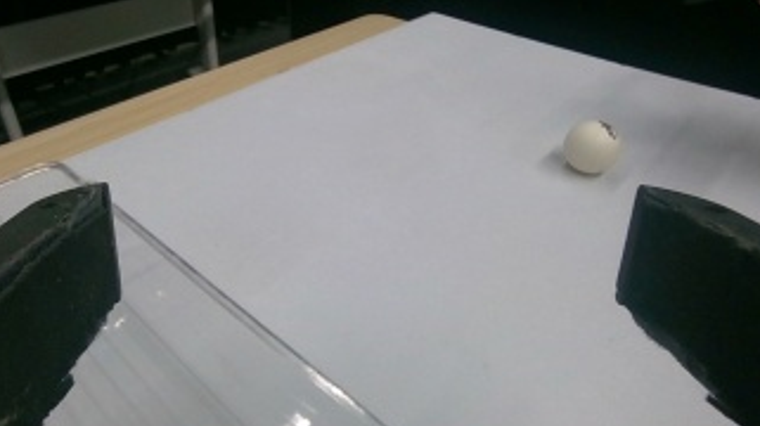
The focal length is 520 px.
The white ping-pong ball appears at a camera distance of 37.7cm.
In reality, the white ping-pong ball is 3.8cm wide.
